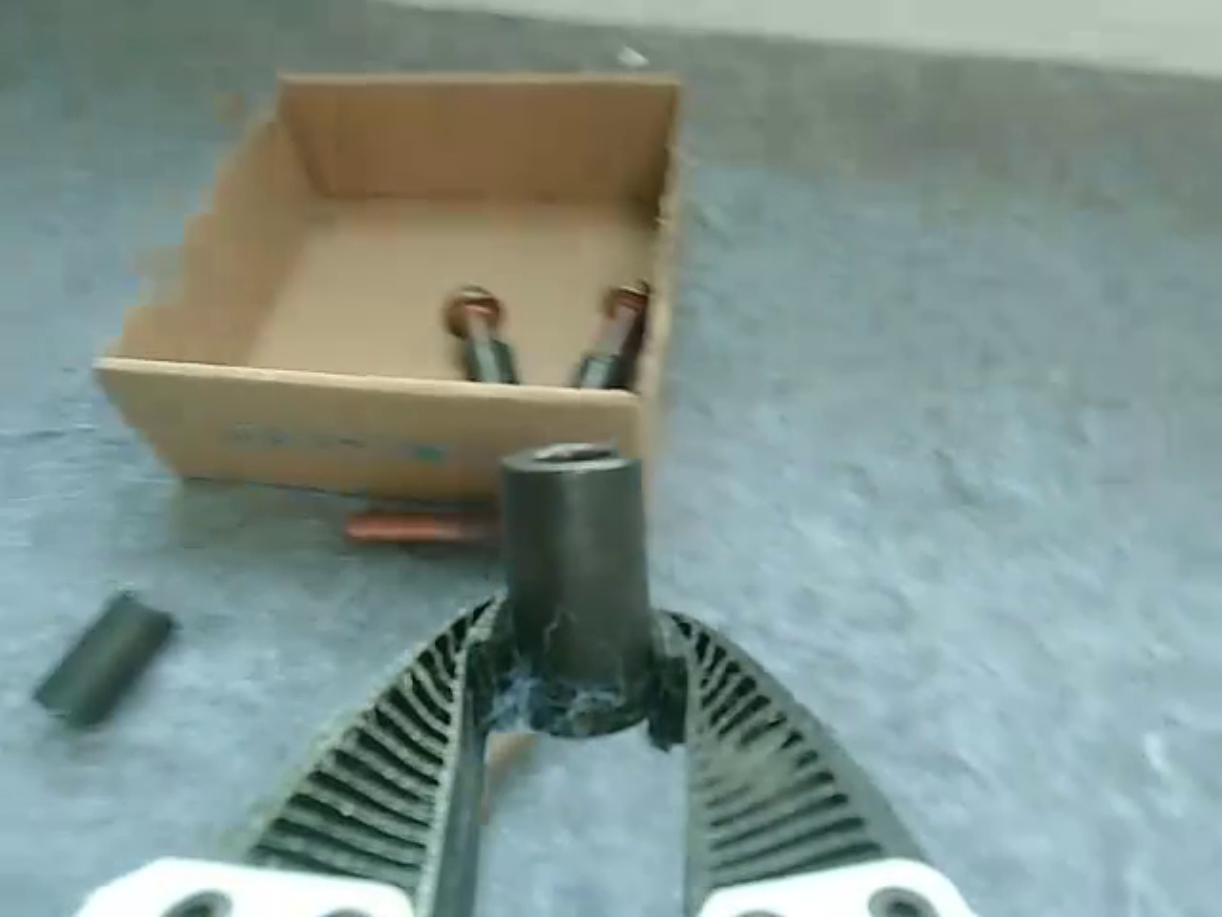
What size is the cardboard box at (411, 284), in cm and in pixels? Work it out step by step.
Actual size ≈ 15.7 cm
Edge pixels: (174, 279), (670, 290)
Size in the image = √((670 - 174)² + (290 - 279)²) = 496 px
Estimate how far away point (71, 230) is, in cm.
36.8
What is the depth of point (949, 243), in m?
0.318
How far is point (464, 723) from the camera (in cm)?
9.9
